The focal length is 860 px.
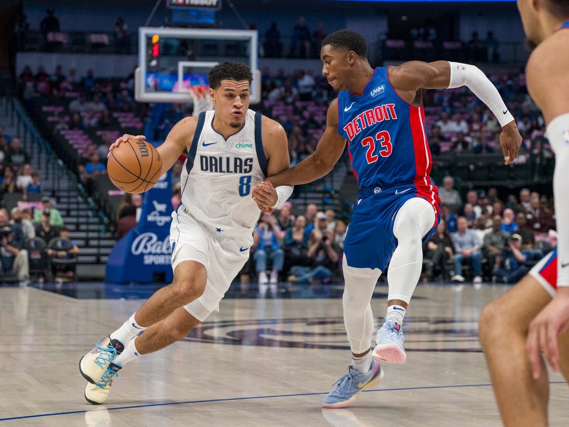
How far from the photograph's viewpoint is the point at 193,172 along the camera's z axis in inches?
210

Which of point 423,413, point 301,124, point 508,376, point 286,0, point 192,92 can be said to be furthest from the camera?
point 286,0

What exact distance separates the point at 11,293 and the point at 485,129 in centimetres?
1434

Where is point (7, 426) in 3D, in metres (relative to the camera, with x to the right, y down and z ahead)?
(-1.32, 1.01, 4.09)

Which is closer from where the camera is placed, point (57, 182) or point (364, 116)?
point (364, 116)

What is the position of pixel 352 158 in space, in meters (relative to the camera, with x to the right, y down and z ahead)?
(0.40, -0.32, 5.09)

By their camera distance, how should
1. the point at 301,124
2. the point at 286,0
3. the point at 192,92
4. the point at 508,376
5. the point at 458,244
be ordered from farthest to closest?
1. the point at 286,0
2. the point at 301,124
3. the point at 458,244
4. the point at 192,92
5. the point at 508,376

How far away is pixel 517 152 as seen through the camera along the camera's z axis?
15.5 feet

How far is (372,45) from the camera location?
2853cm

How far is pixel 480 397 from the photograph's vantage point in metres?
5.03

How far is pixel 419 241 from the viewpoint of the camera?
185 inches

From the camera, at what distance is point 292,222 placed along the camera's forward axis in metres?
15.9

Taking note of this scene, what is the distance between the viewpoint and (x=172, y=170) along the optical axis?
54.9ft

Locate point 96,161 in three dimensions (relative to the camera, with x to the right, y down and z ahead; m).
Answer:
(-4.06, -1.12, 18.62)

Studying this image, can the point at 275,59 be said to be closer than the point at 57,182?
No

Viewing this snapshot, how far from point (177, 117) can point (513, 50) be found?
15016mm

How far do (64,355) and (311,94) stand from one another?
774 inches

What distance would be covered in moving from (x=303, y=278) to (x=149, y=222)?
2.98 meters

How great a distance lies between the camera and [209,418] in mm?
4383

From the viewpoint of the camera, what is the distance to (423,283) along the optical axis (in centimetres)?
1544

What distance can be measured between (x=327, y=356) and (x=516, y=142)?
110 inches

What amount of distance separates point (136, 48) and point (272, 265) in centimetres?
1260

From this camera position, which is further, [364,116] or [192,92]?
[192,92]
